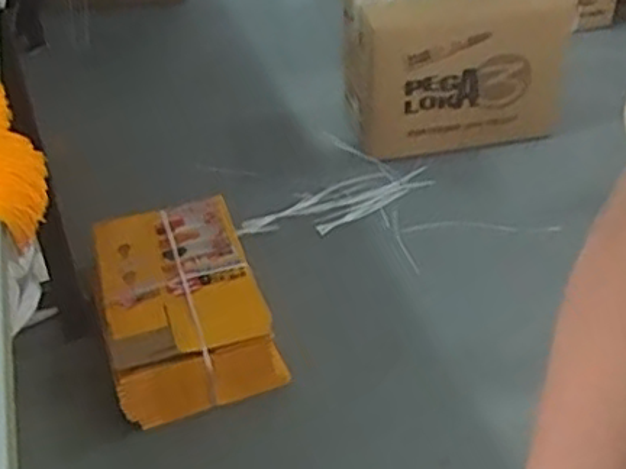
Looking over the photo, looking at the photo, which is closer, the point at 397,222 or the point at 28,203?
the point at 28,203

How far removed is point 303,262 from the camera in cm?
161.0

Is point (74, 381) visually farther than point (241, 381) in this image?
Yes

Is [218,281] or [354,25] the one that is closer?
[218,281]

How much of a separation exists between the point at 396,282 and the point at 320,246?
0.572ft

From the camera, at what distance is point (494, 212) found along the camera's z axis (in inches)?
67.13

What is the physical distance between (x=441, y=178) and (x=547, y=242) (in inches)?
10.93

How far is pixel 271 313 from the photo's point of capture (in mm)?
1483

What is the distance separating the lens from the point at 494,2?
1.749m

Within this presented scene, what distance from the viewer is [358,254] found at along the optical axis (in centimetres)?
162.3

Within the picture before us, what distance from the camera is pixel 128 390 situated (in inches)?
50.39

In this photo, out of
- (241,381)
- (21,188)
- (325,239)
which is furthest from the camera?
(325,239)

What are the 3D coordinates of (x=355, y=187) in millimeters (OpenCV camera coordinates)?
(94, -104, 1805)

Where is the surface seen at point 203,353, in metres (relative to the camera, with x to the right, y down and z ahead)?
(-0.178, 0.194, 1.322)

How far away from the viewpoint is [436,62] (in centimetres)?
173.4

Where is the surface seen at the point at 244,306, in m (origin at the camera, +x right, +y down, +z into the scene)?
(-0.122, 0.127, 1.445)

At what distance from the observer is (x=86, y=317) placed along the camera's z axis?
148.9cm

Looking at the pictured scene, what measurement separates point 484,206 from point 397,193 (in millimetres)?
185

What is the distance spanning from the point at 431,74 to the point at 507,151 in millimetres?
256

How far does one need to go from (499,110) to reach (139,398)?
1.016 metres

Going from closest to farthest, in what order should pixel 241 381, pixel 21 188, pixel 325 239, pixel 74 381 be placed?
pixel 21 188, pixel 241 381, pixel 74 381, pixel 325 239

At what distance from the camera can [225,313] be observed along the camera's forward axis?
143.0 cm

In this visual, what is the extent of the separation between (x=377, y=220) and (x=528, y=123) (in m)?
0.437
